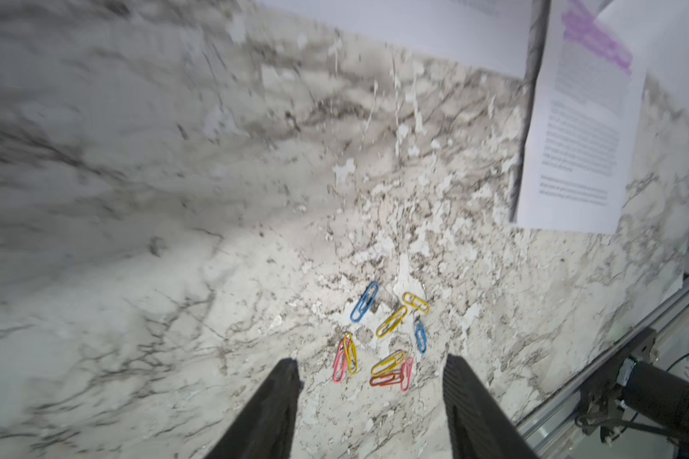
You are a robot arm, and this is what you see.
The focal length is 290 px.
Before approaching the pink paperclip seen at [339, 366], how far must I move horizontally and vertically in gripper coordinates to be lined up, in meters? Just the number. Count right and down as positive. (-0.016, 0.082)
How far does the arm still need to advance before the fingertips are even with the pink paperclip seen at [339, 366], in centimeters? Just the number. 6.1
